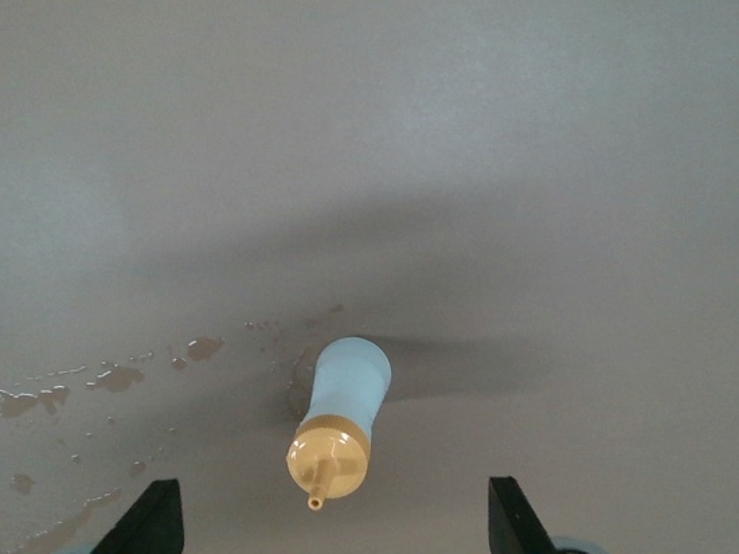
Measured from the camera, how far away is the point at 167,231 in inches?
18.82

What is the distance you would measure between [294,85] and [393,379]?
276mm

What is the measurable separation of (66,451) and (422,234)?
436 millimetres

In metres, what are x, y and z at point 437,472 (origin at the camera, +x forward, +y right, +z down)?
(0.508, 0.067, 0.194)

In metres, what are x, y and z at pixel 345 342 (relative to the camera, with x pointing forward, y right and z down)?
(0.477, -0.022, 0.060)

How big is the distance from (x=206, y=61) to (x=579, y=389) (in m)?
0.440

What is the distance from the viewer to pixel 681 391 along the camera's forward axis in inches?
18.47

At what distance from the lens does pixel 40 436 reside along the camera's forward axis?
53.8 centimetres

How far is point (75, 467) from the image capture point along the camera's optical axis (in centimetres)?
54.3

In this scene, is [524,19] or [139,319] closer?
[524,19]

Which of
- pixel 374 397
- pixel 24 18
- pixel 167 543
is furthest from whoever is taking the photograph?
pixel 24 18

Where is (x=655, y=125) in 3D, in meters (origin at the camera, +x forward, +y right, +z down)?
(0.423, 0.232, -0.123)

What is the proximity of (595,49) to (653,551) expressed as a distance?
1.567 feet

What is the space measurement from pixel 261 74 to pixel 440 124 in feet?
0.511

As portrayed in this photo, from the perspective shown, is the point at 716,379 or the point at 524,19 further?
the point at 716,379

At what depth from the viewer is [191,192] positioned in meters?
0.468

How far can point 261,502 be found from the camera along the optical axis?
53.3 cm

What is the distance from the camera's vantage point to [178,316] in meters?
0.495

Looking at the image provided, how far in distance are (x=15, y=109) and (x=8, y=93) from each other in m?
0.014

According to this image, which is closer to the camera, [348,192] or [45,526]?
[348,192]

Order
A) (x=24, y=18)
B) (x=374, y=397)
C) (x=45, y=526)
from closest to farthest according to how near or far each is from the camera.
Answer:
(x=374, y=397), (x=24, y=18), (x=45, y=526)

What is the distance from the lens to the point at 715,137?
0.421 metres

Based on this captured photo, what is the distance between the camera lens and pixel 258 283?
18.95 inches
